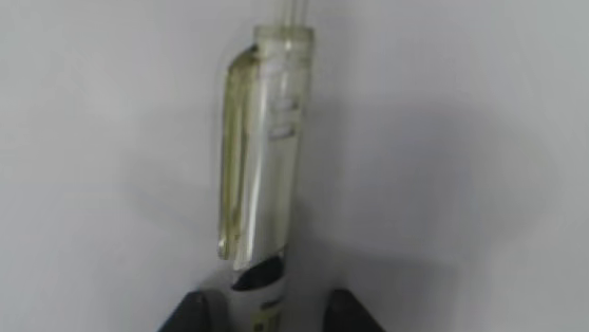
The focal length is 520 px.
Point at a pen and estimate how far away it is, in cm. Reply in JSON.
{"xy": [268, 75], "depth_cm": 9.2}
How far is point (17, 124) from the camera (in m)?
0.11
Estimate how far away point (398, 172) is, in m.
0.11
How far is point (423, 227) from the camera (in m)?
0.11
